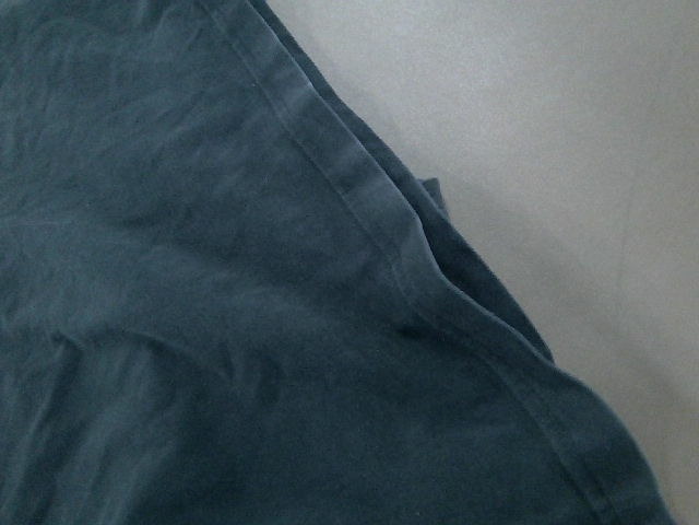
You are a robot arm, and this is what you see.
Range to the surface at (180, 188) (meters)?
0.251
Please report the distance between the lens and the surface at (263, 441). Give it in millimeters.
201
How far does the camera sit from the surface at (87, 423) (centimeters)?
23.8
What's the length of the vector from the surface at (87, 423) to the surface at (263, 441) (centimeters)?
9.7
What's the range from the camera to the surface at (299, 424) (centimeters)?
19.8
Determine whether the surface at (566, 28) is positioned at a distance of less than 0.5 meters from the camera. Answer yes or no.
yes
